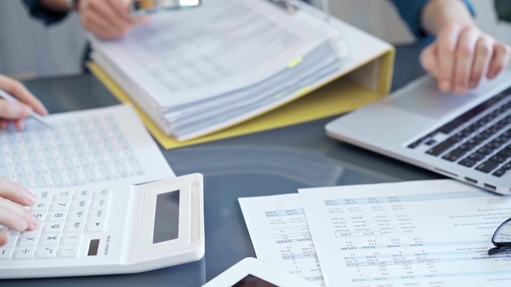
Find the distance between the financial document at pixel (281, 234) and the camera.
68.4 cm
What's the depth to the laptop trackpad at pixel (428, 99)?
87.2 cm
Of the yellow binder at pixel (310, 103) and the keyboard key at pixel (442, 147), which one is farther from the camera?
the yellow binder
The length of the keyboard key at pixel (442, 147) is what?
2.9 cm
